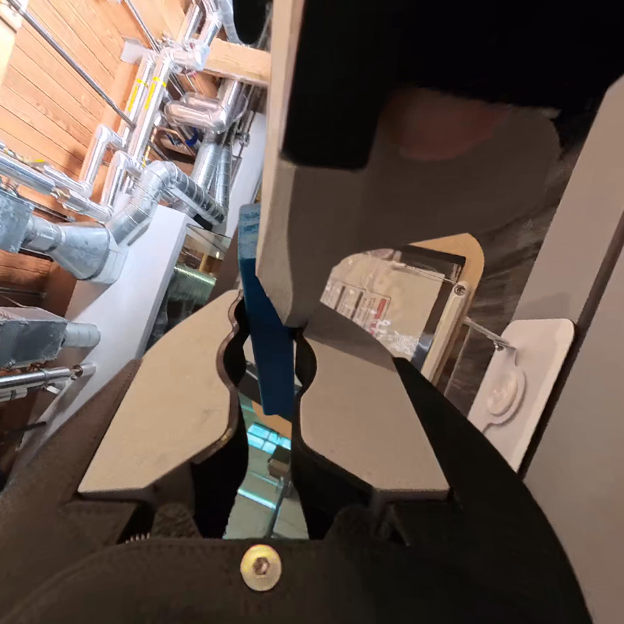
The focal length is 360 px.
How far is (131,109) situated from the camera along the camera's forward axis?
2.752 m

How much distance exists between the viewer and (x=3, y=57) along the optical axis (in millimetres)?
1791

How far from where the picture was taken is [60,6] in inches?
90.53

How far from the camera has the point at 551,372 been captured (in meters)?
0.451

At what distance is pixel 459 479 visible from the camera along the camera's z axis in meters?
0.069

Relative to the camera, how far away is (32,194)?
2520mm

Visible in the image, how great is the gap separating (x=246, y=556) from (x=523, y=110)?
3.51 inches

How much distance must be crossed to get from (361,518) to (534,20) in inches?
2.97

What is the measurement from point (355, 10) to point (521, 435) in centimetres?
51.1

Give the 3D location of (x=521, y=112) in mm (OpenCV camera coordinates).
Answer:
(38, -36, 72)

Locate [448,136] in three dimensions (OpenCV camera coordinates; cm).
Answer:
(2.2, -3.0, 6.5)

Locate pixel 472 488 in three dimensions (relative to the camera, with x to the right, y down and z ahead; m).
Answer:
(0.028, 0.032, 0.067)

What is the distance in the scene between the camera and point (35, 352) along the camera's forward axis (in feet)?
7.117

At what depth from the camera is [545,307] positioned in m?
0.532

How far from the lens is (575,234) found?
21.07 inches

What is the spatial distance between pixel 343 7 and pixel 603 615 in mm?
413
